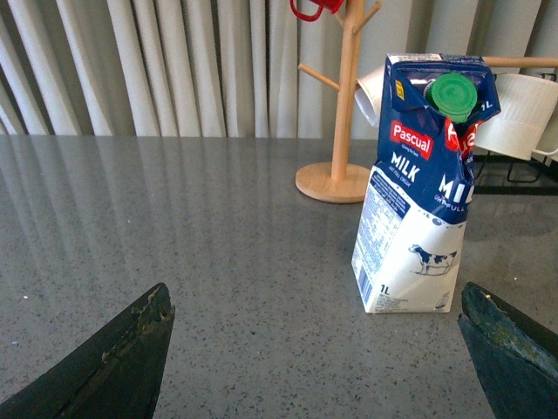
With only the camera's flash lighting them and equally reflective surfaces, which should I tell someone will look brighter, the green screw cap at [452, 93] or the small white cup at [512, 134]? the green screw cap
The carton at [421, 185] sits toward which compass direction, east or west, if this photo was taken with the camera level and looking south? west
Suppose a laser rangefinder on the camera measures both. Which reflection returns later, the green screw cap at [452, 93] or the small white cup at [512, 134]? the small white cup
